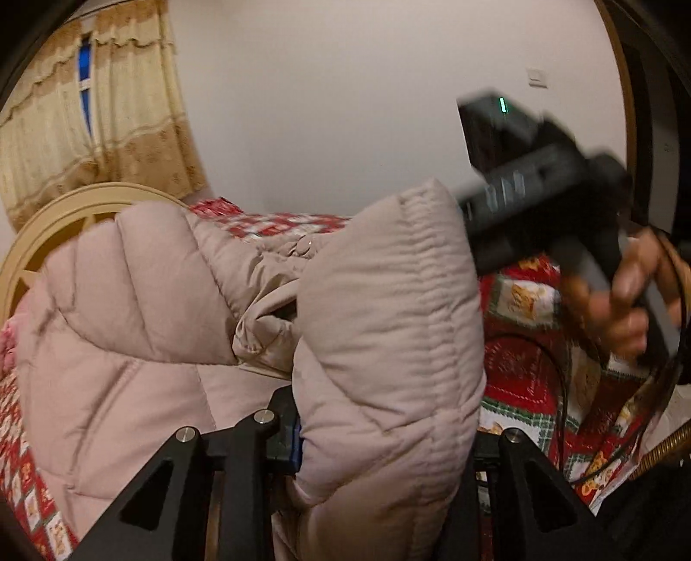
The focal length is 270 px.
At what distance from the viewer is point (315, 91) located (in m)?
1.14

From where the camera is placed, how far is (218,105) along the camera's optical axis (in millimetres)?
1382

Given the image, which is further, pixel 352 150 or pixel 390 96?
pixel 352 150

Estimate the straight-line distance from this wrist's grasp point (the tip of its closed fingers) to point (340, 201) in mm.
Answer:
1544

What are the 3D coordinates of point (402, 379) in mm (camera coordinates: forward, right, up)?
(64, 14, -21)

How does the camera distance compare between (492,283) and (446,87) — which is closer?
(492,283)

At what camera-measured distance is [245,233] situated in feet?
2.33

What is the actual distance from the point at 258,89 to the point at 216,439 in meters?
1.94

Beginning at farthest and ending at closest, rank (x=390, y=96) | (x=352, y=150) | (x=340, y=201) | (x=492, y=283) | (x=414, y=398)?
(x=340, y=201), (x=352, y=150), (x=390, y=96), (x=492, y=283), (x=414, y=398)

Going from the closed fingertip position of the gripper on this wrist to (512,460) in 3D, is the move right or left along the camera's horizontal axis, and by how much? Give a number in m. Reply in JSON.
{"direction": "right", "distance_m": 0.051}

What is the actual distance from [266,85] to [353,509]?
1910mm

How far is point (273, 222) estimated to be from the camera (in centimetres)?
75.4

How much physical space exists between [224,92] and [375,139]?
127.7 cm

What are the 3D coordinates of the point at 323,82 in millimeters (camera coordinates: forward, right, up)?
(1074, -130, 1148)

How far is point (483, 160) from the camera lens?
0.14 m

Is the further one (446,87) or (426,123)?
(426,123)

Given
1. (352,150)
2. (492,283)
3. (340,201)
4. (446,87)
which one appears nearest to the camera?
(492,283)

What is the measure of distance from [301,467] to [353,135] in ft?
4.79

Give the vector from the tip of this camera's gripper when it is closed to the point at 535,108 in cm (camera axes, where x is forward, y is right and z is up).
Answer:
(53.3, 76.5, 80.2)

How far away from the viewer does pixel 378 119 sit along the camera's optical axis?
3.567 feet

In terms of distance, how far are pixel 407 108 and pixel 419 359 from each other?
129.6 cm

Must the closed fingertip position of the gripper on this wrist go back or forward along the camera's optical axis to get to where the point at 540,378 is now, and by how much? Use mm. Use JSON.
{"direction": "forward", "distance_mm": 36}

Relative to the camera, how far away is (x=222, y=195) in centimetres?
168.2

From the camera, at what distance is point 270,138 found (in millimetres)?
1511

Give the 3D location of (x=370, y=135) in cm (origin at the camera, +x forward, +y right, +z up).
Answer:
(116.7, 11.8, 81.6)

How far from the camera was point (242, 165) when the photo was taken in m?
1.73

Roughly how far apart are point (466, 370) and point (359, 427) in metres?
0.03
